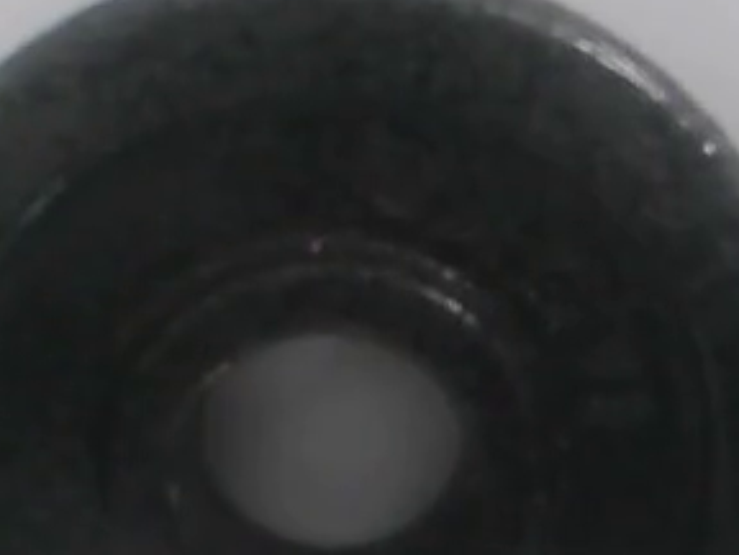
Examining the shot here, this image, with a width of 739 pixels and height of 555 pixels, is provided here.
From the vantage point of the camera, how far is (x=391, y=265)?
113 millimetres

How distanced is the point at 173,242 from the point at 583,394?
0.130 feet

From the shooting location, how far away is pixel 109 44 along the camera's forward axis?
110 millimetres

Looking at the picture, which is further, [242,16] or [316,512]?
[316,512]

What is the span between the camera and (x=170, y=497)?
0.120 metres

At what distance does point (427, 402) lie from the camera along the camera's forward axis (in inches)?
5.05

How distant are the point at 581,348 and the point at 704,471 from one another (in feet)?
0.053

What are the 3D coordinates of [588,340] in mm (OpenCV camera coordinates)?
(20, 6, 114)

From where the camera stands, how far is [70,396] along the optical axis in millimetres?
117

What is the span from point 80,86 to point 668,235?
0.053 m

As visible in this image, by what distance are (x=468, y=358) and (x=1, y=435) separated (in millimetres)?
44

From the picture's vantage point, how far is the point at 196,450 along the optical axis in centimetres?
12.1

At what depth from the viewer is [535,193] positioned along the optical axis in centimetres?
11.1

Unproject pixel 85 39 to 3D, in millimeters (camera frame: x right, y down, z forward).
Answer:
(-25, -21, 111)

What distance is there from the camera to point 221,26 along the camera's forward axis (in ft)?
0.357

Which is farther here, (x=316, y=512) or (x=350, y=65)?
(x=316, y=512)

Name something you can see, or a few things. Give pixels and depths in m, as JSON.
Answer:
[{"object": "black plate", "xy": [52, 448], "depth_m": 0.118}]
